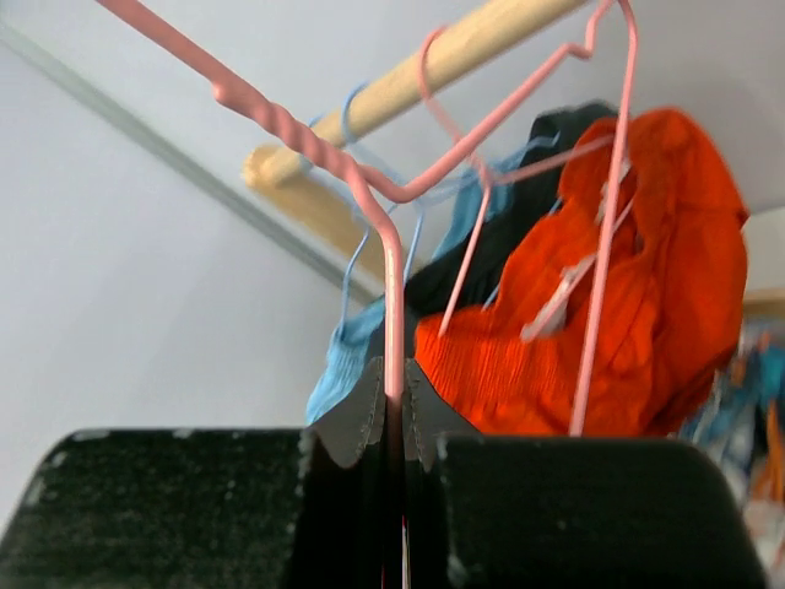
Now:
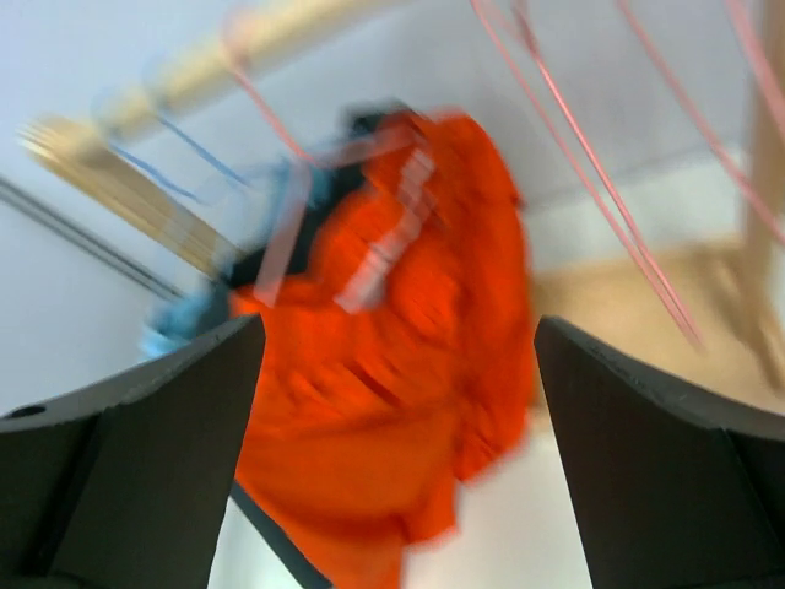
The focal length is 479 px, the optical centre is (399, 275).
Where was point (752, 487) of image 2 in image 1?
on the gripper
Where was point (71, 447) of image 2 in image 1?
on the gripper
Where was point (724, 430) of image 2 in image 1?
on the gripper
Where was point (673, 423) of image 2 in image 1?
on the gripper
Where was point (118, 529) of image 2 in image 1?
on the gripper
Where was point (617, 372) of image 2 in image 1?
on the gripper
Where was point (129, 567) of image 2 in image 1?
on the gripper
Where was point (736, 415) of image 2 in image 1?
on the gripper
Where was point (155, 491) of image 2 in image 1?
on the gripper
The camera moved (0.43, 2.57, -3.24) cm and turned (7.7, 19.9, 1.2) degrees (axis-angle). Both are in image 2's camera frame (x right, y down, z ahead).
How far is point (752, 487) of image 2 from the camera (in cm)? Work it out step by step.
Match in image 1: it moves with the camera, so can't triangulate
Depth by eye ≈ 6.1 cm
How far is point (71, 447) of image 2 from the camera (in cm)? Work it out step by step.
Match in image 1: it moves with the camera, so can't triangulate
Depth by eye ≈ 6.3 cm
